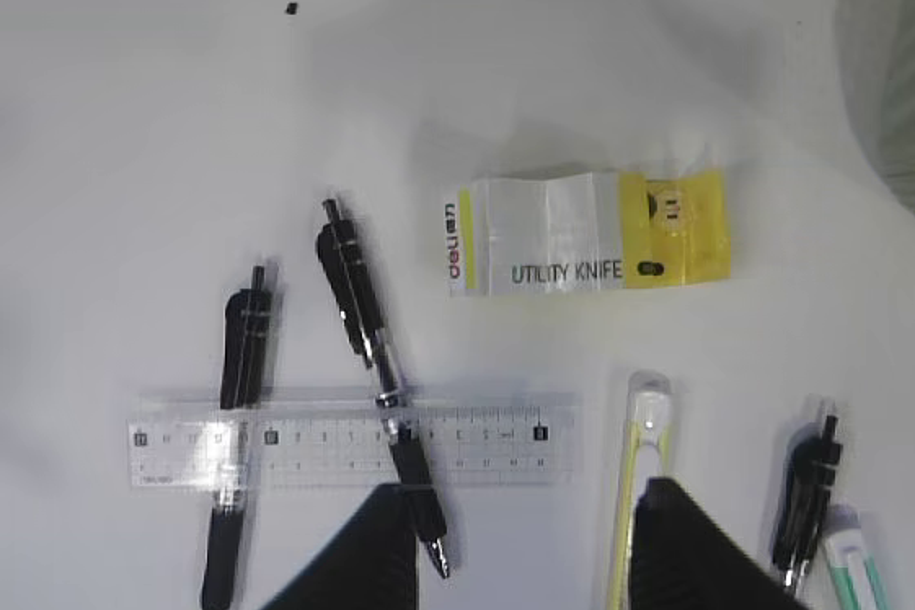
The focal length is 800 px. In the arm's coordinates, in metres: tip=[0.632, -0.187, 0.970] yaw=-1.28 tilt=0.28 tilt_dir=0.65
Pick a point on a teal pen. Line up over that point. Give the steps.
Teal pen: at (853, 571)
Going straight down, the gripper lands at: (554, 324)
Error right in the picture ≈ 0.107 m
Error up in the picture ≈ -0.083 m
Picture right, in the arm's axes = (cos(yaw), sin(yaw)) = (cos(-1.28), sin(-1.28)) = (0.287, -0.958)
Picture up, in the arm's axes = (-sin(yaw), cos(yaw)) = (0.958, 0.287)
Move = error right × picture right + error up × picture up = 0.107 × (0.287, -0.958) + (-0.083) × (0.958, 0.287) = (-0.049, -0.126) m
Target = tip + move = (0.632, -0.187) + (-0.049, -0.126) = (0.583, -0.313) m
Distance to move = √((-0.049)² + (-0.126)²) = 0.135 m
Lined up before the move (within 0.02 m)? 0.135 ≥ 0.02, so no
